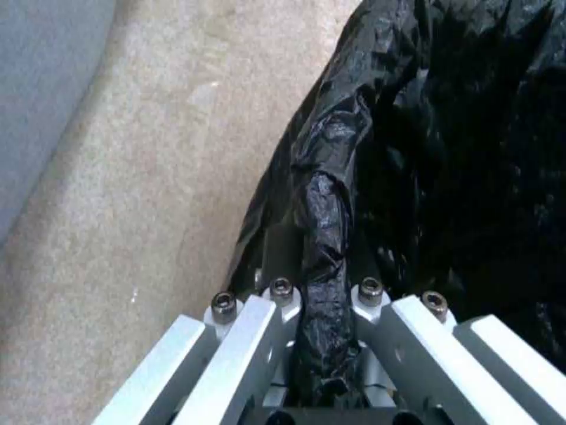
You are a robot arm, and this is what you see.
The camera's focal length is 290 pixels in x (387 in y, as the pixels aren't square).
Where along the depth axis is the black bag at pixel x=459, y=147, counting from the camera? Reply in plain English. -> Its depth is about 19.2 cm.
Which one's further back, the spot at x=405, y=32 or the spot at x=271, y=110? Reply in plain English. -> The farther one is the spot at x=271, y=110.
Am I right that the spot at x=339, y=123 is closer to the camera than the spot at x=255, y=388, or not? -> no
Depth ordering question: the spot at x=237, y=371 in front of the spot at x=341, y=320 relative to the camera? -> yes
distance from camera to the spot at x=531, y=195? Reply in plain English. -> Somewhere near 18.1 cm.
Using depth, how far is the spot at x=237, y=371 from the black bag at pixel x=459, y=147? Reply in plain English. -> Best guess: 18.9 cm.
